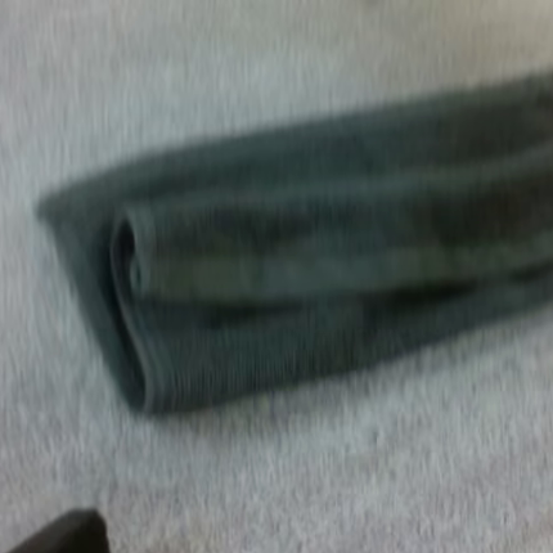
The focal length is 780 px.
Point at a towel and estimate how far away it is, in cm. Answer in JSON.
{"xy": [281, 257], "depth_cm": 31.4}
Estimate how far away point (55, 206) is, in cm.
30.8
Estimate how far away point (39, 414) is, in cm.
28.1
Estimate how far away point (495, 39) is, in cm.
42.9
